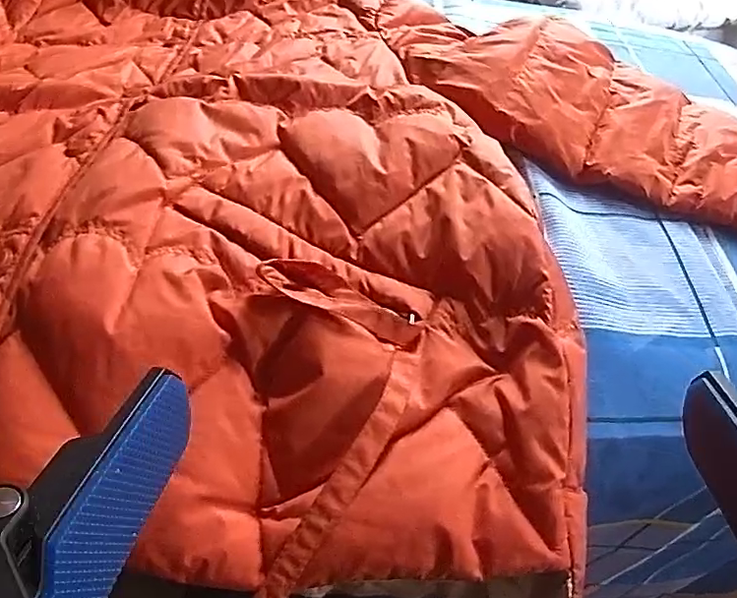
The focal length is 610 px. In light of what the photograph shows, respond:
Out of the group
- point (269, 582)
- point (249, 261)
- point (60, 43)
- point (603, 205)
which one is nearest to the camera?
point (269, 582)

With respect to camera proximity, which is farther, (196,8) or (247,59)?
(196,8)

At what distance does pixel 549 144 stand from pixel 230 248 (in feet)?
0.766

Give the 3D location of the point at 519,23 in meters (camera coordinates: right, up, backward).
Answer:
(0.118, 0.220, -0.440)

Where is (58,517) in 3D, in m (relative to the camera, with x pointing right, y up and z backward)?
(-0.044, -0.032, -0.075)

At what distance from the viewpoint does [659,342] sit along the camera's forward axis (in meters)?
0.300

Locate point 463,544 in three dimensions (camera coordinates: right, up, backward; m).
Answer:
(0.031, -0.087, -0.199)

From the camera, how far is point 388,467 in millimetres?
213

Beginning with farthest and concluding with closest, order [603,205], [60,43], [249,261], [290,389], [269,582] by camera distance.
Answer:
[60,43]
[603,205]
[249,261]
[290,389]
[269,582]

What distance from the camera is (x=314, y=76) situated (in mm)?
363

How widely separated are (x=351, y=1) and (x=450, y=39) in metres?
0.112

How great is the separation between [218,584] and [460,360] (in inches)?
5.17

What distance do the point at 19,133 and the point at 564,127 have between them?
0.363 m

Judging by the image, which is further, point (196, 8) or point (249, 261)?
point (196, 8)

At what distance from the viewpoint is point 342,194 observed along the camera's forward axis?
0.299 metres

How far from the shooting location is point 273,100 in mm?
353

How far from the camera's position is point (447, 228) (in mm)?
282

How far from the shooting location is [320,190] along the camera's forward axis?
0.303 meters

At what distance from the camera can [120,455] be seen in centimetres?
9.2

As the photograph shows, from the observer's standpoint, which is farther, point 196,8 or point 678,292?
point 196,8

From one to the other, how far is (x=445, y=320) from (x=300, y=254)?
0.073 metres

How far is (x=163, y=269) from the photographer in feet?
0.806

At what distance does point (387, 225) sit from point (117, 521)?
21.8 centimetres
